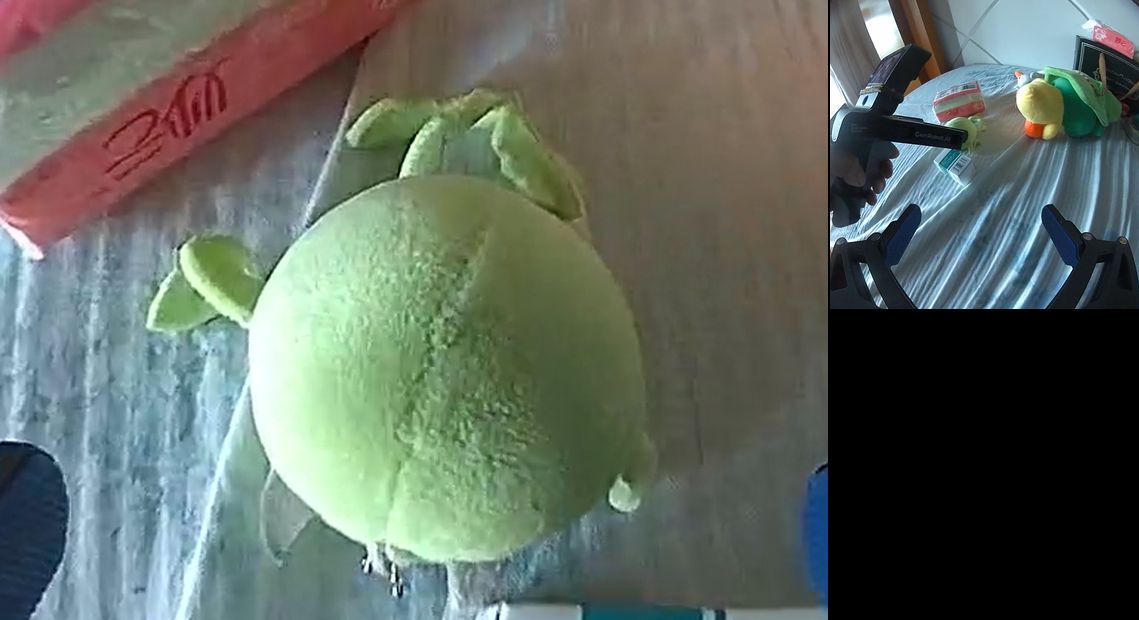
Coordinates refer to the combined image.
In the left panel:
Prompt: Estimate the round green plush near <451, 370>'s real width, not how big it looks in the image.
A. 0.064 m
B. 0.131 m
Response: A

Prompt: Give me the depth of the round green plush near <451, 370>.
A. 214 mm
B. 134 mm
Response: B

